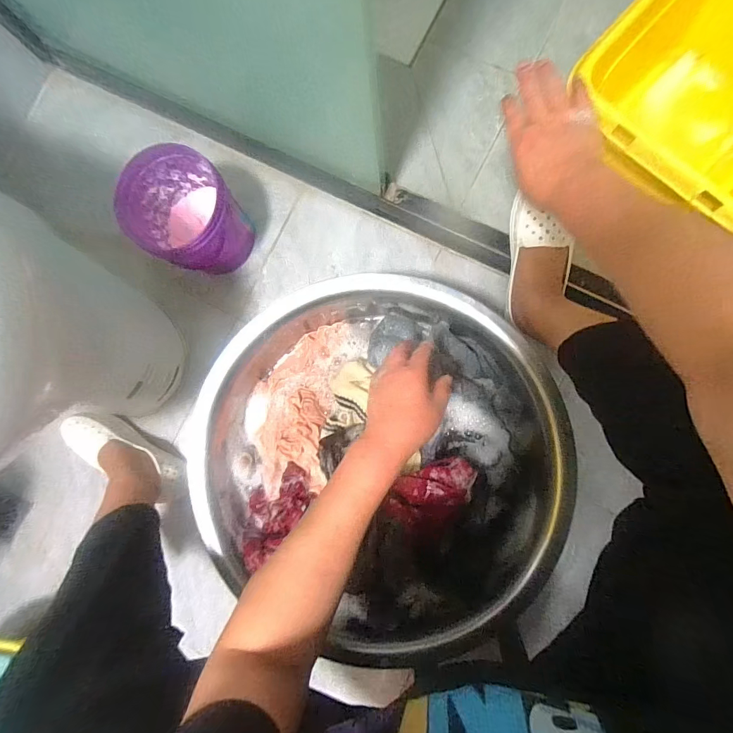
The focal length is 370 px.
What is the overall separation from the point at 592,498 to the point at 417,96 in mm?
827

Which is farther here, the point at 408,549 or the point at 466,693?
the point at 408,549

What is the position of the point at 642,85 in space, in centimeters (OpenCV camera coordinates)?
(54.5, -55.5, 72.9)

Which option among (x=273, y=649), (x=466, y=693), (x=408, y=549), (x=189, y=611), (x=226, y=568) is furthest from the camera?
(x=189, y=611)

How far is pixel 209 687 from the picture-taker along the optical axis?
27.8 centimetres

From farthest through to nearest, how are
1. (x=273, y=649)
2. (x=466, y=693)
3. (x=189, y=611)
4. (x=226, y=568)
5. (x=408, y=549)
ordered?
(x=189, y=611), (x=226, y=568), (x=408, y=549), (x=273, y=649), (x=466, y=693)

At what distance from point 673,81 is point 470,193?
434mm

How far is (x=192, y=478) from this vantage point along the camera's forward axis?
568 millimetres

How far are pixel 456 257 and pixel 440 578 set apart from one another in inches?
21.59

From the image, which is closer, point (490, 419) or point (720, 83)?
point (490, 419)

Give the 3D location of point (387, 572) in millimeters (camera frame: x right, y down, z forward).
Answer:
(29, 281, 504)

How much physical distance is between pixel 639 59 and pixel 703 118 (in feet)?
0.541

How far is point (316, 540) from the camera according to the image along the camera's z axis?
33.7cm

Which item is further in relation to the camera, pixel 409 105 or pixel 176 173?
pixel 409 105

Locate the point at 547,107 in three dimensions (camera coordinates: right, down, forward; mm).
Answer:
(191, -273, 389)

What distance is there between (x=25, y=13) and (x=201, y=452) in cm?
91.4

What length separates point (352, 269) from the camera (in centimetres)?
72.9

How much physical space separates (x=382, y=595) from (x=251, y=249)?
0.667 m

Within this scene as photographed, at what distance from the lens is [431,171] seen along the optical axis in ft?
2.364

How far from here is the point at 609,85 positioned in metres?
0.748

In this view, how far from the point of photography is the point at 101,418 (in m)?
0.726

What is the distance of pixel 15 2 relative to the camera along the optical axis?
69.1 cm

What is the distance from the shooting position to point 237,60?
0.728 meters
